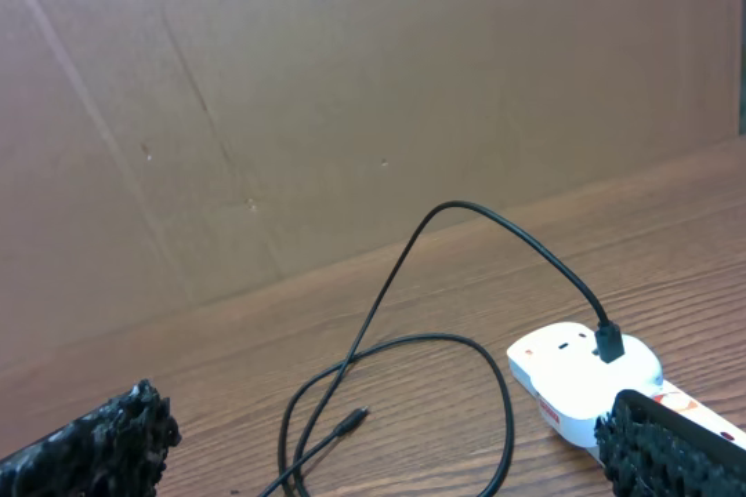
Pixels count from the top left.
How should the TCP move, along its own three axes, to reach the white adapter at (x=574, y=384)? right 0.104 m, down 0.111 m, forward 0.133 m
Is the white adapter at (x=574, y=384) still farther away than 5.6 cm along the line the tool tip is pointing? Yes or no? yes
